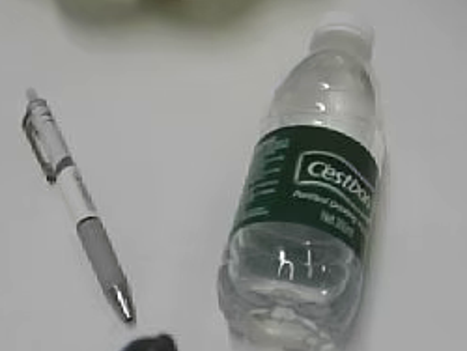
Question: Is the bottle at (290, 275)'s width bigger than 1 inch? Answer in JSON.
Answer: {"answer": true}

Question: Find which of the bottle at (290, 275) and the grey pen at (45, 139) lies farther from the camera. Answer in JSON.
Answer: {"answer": "grey pen"}

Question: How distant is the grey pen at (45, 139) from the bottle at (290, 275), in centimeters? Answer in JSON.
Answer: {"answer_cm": 16.7}

